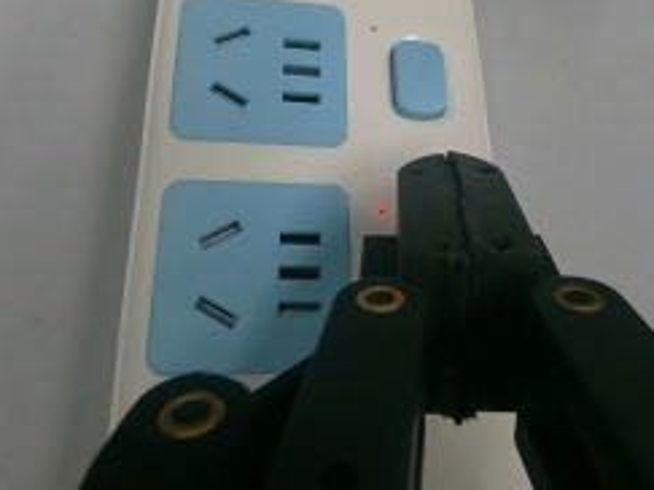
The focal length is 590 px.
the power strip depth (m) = 0.124
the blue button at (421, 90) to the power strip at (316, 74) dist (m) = 0.023
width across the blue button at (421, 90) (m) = 0.012
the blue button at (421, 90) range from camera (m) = 0.125
